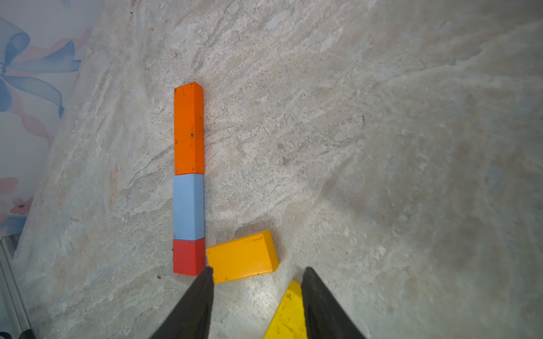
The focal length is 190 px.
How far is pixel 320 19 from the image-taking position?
0.161m

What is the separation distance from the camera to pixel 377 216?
0.134 meters

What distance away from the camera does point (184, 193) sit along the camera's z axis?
0.618 feet

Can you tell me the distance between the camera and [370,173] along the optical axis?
0.453ft

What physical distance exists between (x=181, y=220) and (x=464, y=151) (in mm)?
223

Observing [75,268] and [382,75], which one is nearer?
[382,75]

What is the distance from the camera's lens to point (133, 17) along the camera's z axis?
0.880 feet

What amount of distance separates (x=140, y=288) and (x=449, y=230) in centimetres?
29.6

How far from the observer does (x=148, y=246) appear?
0.224 metres

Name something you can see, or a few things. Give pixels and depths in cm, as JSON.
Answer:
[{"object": "amber block", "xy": [242, 257], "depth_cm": 15.8}]

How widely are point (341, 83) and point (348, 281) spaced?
141 mm

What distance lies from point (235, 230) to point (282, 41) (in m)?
0.169

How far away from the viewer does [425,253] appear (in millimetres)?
123

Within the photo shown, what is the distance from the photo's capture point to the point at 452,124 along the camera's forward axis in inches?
4.79

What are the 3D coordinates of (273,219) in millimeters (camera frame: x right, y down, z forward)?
(12, 41, 165)

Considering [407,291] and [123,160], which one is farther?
[123,160]

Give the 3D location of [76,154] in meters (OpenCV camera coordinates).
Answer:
(-0.295, -0.022, 0.306)
